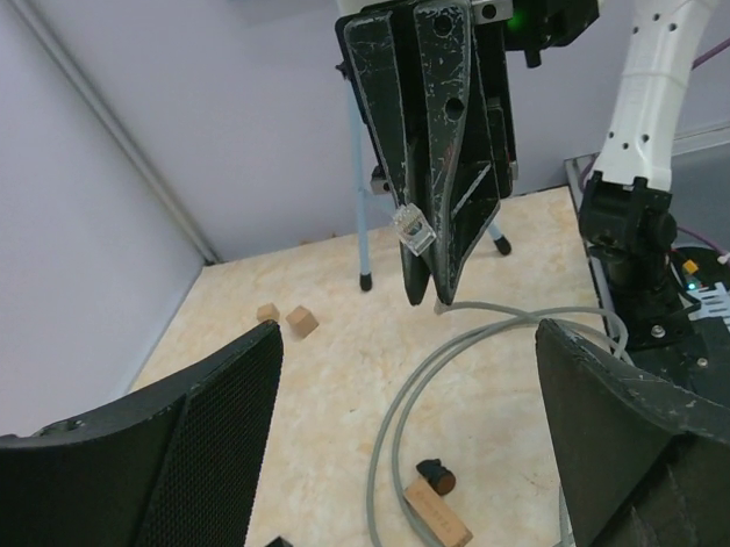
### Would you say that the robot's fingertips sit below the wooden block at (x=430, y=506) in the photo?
Nope

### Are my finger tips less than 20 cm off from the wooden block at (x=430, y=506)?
Nope

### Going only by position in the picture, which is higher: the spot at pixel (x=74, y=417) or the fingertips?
The fingertips

